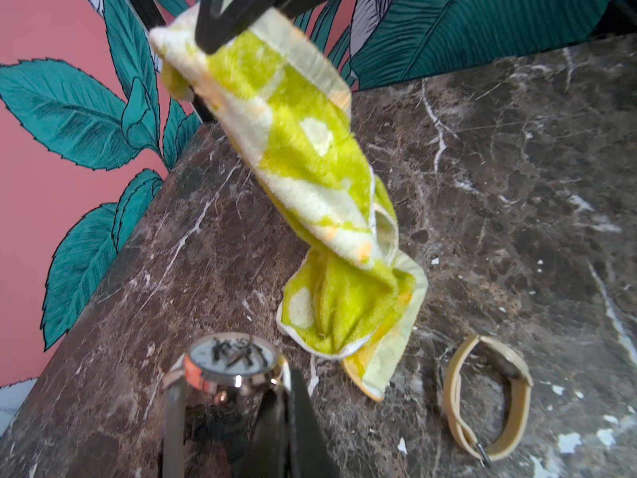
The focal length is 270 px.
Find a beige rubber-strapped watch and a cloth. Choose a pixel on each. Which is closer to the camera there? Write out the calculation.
Beige rubber-strapped watch: pixel (504, 359), depth: about 18.1 cm
Cloth: pixel (275, 93), depth: about 13.8 cm
Depths: 13.8 < 18.1
Closer to the camera: cloth
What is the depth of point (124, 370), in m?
0.323
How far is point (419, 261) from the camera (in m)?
0.269
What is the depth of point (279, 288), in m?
0.311
